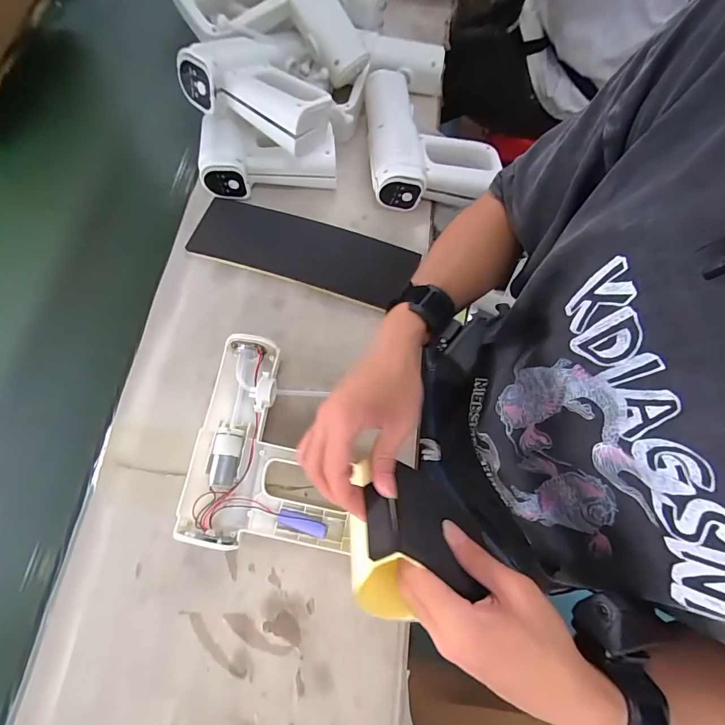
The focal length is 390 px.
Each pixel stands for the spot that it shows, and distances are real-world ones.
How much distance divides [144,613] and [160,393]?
8.46 inches

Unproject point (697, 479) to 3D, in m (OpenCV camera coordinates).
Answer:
(0.194, 0.068, 0.224)

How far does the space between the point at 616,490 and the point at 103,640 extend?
46.8 cm

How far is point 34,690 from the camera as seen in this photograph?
1.160ft

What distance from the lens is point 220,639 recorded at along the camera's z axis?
0.37 m

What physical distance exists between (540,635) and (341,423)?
0.607 feet

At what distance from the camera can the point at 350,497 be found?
0.951 ft

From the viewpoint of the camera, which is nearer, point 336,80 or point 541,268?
point 541,268

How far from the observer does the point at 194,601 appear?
14.77 inches

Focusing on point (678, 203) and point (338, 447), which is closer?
point (678, 203)

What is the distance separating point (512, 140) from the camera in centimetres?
96.9

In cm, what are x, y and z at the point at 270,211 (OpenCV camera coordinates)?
(-12.5, -20.6, 53.0)

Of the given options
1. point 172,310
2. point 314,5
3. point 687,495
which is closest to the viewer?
point 687,495

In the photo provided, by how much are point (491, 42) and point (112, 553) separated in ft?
3.88

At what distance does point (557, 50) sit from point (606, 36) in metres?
0.09

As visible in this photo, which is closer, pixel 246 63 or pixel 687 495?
pixel 687 495

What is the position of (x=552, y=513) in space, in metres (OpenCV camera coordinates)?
(0.187, 0.149, 0.383)

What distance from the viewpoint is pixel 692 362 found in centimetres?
21.3

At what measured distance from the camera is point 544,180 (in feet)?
1.06

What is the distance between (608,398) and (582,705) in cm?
19.3

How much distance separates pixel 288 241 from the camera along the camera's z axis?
0.55 m

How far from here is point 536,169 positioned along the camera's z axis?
1.161 ft

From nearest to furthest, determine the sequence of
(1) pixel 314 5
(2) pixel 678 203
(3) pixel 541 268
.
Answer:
(2) pixel 678 203, (3) pixel 541 268, (1) pixel 314 5
